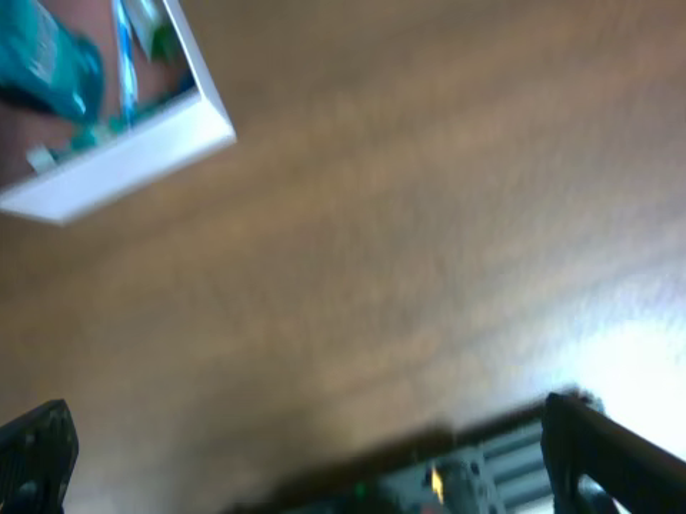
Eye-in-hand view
[INFO] estimated depth of the spot at pixel (x=566, y=74): 41.3 centimeters
[INFO] estimated depth of the spot at pixel (x=245, y=96): 42.1 centimeters
[INFO] estimated depth of the spot at pixel (x=243, y=183): 41.5 centimeters
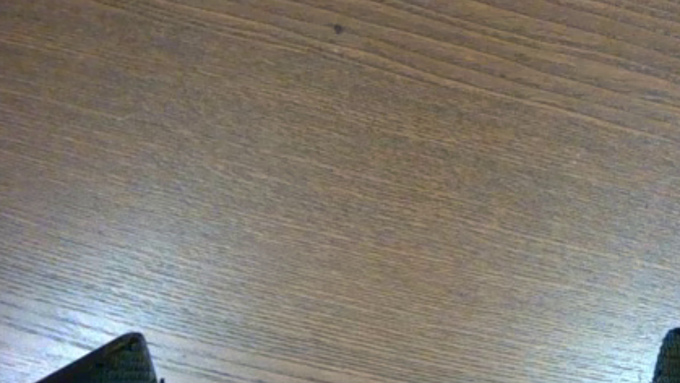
[INFO] estimated depth of the spot at pixel (x=563, y=268): 21.9 centimeters
[INFO] estimated depth of the spot at pixel (x=614, y=96): 19.7 centimeters
[INFO] estimated depth of the spot at pixel (x=172, y=253): 25.7 centimeters
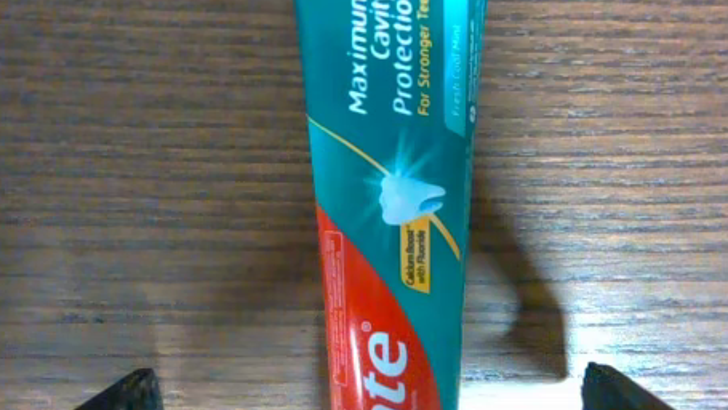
[INFO] estimated depth of the spot at pixel (x=661, y=314): 10.5 centimeters
[INFO] estimated depth of the spot at pixel (x=103, y=61): 9.3 centimeters
[INFO] estimated depth of the spot at pixel (x=18, y=168): 9.5 centimeters
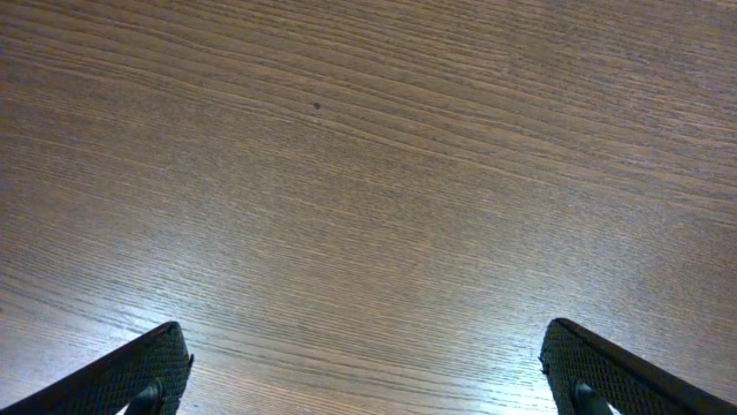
[INFO] estimated depth of the spot at pixel (x=323, y=324): 24.4 centimeters
[INFO] estimated depth of the spot at pixel (x=203, y=159): 22.8 centimeters
[INFO] estimated depth of the spot at pixel (x=35, y=196): 24.3 centimeters
